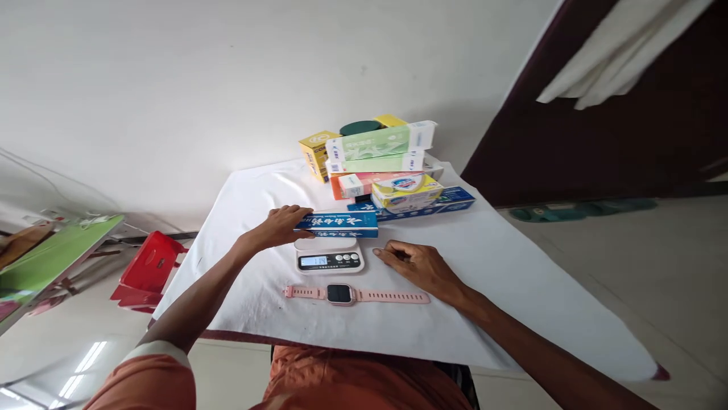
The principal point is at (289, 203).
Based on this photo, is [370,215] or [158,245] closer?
[370,215]

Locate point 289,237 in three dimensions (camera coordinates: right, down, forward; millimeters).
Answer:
(0, 83, 332)

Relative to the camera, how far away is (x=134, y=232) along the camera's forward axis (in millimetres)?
1365

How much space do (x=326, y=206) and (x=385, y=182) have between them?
0.179 metres

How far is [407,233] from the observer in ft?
1.199

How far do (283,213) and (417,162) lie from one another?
280 millimetres

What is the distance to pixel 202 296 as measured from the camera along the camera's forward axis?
26.5 centimetres

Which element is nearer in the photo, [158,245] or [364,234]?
[364,234]

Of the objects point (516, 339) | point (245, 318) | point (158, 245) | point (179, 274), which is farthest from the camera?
point (158, 245)

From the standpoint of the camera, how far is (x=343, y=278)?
1.124 feet

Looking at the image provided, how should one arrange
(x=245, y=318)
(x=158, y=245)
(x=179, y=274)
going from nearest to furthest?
(x=245, y=318) < (x=179, y=274) < (x=158, y=245)

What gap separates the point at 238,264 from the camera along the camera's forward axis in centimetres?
28.3

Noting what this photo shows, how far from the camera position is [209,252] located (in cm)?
49.4

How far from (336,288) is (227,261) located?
0.659ft

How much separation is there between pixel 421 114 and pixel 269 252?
75.4 centimetres

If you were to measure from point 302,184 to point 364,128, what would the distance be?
268 millimetres

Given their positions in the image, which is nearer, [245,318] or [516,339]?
[516,339]

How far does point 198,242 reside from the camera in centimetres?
54.3

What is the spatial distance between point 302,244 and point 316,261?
0.167 ft

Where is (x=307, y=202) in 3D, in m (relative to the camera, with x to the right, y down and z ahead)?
(0.052, -0.004, 0.529)

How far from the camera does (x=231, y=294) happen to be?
382 millimetres

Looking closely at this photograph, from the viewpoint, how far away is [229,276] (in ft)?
0.917

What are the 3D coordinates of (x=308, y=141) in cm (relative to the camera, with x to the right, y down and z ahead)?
(5.3, -22.8, 50.8)
